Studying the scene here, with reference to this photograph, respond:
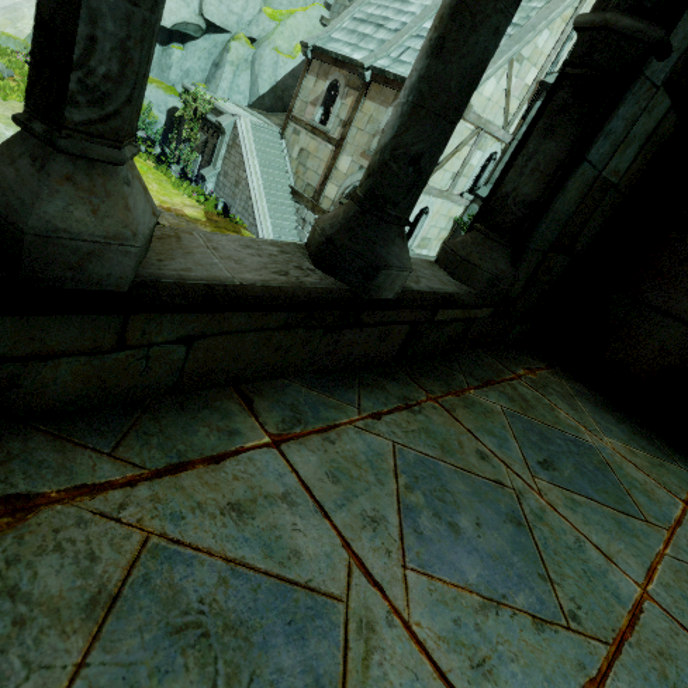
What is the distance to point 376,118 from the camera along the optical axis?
56.7 ft

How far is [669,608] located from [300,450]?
1.21 metres

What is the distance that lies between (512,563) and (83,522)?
3.68 feet

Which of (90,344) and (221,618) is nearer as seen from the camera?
(221,618)

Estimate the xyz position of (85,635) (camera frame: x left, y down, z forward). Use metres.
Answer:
(0.43, 0.48, 0.74)

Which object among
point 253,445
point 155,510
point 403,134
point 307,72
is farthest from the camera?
point 307,72

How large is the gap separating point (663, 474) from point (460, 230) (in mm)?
18466

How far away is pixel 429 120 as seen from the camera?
1351mm

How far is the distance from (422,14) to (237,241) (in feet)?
67.6

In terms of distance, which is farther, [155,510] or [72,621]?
[155,510]

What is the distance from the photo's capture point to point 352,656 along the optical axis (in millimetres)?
928

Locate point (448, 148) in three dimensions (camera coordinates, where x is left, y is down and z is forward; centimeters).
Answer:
(-370, -712, 1627)

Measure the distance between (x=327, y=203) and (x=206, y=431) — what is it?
1917 cm

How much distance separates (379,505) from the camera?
1.30 meters

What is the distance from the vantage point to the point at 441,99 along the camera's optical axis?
132 cm

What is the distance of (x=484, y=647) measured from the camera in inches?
42.8

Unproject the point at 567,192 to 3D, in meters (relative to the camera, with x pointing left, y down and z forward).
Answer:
(-1.01, -0.70, 2.12)

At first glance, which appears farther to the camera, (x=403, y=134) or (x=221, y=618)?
(x=403, y=134)

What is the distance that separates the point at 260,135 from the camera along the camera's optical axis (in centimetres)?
1985

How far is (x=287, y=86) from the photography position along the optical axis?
24.0 meters

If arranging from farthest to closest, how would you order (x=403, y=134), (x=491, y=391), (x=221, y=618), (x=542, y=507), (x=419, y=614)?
(x=491, y=391), (x=542, y=507), (x=403, y=134), (x=419, y=614), (x=221, y=618)

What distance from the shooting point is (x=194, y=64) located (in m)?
23.5

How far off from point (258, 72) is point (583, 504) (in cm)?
2698
